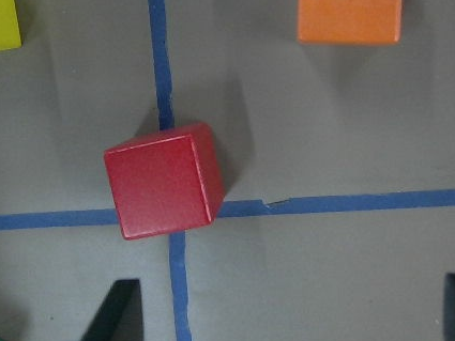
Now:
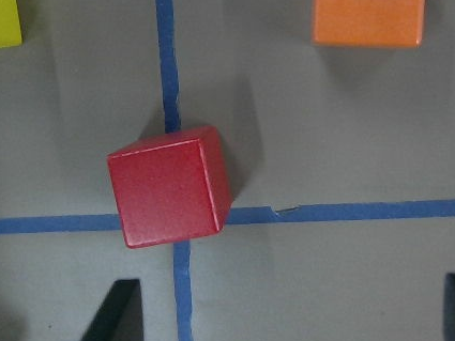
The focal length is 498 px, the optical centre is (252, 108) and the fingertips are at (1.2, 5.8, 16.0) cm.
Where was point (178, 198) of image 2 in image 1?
[171, 192]
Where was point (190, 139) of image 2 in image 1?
[181, 135]
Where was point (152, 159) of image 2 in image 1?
[146, 155]
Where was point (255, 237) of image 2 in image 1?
[247, 229]
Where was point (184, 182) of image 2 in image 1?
[177, 176]
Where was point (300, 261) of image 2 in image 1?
[291, 251]
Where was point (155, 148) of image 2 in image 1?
[148, 143]
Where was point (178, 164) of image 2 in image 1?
[171, 159]
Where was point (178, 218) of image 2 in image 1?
[172, 211]
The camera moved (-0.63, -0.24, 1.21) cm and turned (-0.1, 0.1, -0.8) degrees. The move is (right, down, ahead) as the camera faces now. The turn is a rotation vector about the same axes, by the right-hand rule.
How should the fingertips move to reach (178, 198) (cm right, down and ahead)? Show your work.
In image 1: (171, 192)
Lens distortion: small
Corrected for the turn = (171, 192) rotated by (0.1, -0.1, 0.8) degrees = (169, 190)
Disparity in x = 169 - 178 = -9 px, too small to triangulate
Depth by eye ≈ 24.4 cm
Right of the camera = (x - centre x) × depth / focal length = (178 - 252) × 24.4 / 498 = -3.6 cm
Down from the camera = (y - centre y) × depth / focal length = (198 - 108) × 24.4 / 498 = 4.4 cm
Offset = (right, down, depth) - fingertips = (-3.6, 4.4, 24.4) - (1.2, 5.8, 16.0) = (-4.8, -1.4, 8.4) cm
Between the fingers? no
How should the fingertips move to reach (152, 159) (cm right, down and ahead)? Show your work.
In image 1: (146, 155)
Lens distortion: small
Corrected for the turn = (146, 155) rotated by (0.1, -0.1, 0.8) degrees = (144, 153)
Disparity in x = 144 - 152 = -8 px, too small to triangulate
Depth by eye ≈ 24.3 cm
Right of the camera = (x - centre x) × depth / focal length = (152 - 252) × 24.3 / 498 = -4.9 cm
Down from the camera = (y - centre y) × depth / focal length = (159 - 108) × 24.3 / 498 = 2.5 cm
Offset = (right, down, depth) - fingertips = (-4.9, 2.5, 24.3) - (1.2, 5.8, 16.0) = (-6.1, -3.3, 8.3) cm
Between the fingers? no
